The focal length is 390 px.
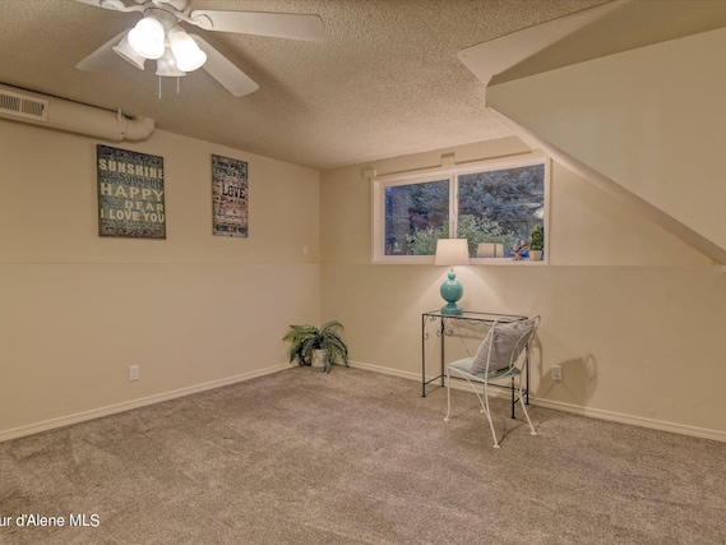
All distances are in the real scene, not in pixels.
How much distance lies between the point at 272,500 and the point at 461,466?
1.07 m

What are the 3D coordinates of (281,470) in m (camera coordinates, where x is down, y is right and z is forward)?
(1.14, -0.47, 2.27)

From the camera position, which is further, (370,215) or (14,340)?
(370,215)

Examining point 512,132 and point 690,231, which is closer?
point 690,231

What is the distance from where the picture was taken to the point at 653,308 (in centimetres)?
275

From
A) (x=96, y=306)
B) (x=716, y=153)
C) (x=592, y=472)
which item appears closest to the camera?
(x=716, y=153)

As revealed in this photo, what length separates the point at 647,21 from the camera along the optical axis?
69.3 inches

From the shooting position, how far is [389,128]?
328 cm

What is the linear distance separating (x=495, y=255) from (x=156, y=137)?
320 cm

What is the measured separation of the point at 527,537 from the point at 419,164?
3285 millimetres

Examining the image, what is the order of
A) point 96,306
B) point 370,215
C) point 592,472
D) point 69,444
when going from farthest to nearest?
point 370,215
point 96,306
point 69,444
point 592,472

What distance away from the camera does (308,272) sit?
187 inches

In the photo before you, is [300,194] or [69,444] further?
[300,194]

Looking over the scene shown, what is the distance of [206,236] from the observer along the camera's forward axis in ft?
12.6

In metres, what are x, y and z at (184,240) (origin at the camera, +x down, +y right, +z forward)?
(-0.29, -1.64, 3.67)

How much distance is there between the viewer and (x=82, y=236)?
120 inches

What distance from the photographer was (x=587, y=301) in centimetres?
302

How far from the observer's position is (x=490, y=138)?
11.5ft

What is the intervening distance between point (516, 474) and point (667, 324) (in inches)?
62.6

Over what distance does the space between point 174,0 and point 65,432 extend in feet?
9.31

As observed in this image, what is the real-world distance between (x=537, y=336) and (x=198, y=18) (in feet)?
10.2

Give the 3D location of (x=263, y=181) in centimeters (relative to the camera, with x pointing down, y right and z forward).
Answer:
(-99, -108, 430)

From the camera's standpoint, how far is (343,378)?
407 centimetres
